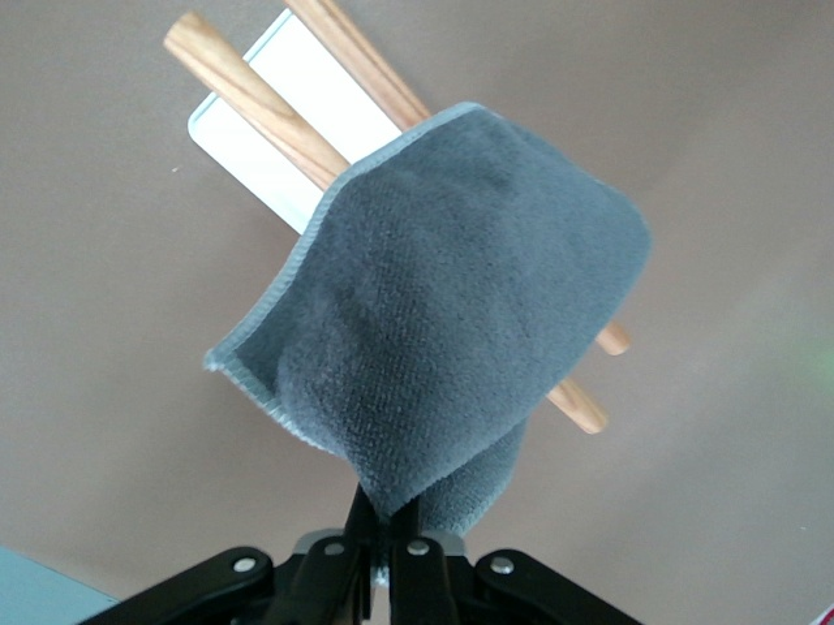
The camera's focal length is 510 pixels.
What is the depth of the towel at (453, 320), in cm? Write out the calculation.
Actual size ≈ 8.7 cm
Edge pixels: (311, 218), (547, 389)
Size in the image = √((547 - 311)² + (389 - 218)²) = 291 px
Depth = focal length · actual size / size in the image = 510 · 8.7 / 291 = 15.2 cm
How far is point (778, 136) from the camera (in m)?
0.37
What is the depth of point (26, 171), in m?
0.26
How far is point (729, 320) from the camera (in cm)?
41.3
